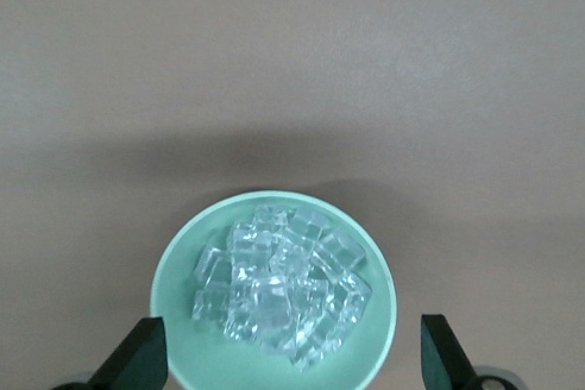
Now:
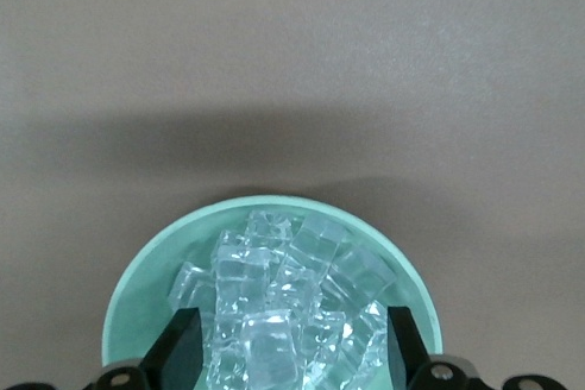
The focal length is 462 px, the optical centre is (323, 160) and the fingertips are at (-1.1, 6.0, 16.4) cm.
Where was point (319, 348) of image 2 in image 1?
[308, 307]
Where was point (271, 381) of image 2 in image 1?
[273, 331]
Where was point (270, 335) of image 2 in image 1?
[271, 293]
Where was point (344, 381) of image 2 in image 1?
[327, 332]
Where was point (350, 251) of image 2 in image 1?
[331, 234]
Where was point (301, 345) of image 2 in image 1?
[295, 304]
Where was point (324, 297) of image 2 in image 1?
[311, 269]
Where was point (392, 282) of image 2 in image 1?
[362, 256]
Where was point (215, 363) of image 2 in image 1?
[231, 319]
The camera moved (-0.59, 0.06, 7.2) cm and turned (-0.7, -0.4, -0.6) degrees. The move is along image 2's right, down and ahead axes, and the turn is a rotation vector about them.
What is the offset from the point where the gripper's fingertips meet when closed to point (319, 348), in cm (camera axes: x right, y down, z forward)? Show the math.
In image 1: (308, 307)
Lens distortion: small
With the camera's turn undone = (308, 307) rotated by (0.7, 0.4, 0.6) degrees = (310, 301)
Parallax in y = 301 - 348 = -47 px
Pixels from centre = 301 - 160 = 141 px
Depth = (focal length * move down - pixels from centre * move ahead) / parallax = (462 * 0.06 - 141 * 7.2) / (-47) = (27.72 - 1015.2) / (-47) = -987.48 / (-47) = 21.0 cm
Right of the camera = (x - centre x) * depth / focal length = (319 - 323) * 21.0 / 462 = -0.2 cm
Down from the camera = (y - centre y) * depth / focal length = (348 - 160) * 21.0 / 462 = 8.5 cm
Offset = (right, down, depth) - fingertips = (-0.2, 8.5, 21.0) - (-1.1, 6.0, 16.4) = (0.9, 2.5, 4.6) cm
Would closing now pinch that exact spot? no
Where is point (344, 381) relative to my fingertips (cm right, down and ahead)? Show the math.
In image 1: (327, 332)
Lens distortion: small
With the camera's turn undone = (327, 332) rotated by (0.7, 0.4, 0.6) degrees = (328, 326)
Parallax in y = 326 - 381 = -55 px
Pixels from centre = 326 - 160 = 166 px
Depth = (focal length * move down - pixels from centre * move ahead) / parallax = (462 * 0.06 - 166 * 7.2) / (-55) = (27.72 - 1195.2) / (-55) = -1167.48 / (-55) = 21.2 cm
Right of the camera = (x - centre x) * depth / focal length = (344 - 323) * 21.2 / 462 = 1.0 cm
Down from the camera = (y - centre y) * depth / focal length = (381 - 160) * 21.2 / 462 = 10.1 cm
Offset = (right, down, depth) - fingertips = (1.0, 10.1, 21.2) - (-1.1, 6.0, 16.4) = (2.1, 4.1, 4.8) cm
Would closing now pinch that exact spot? no
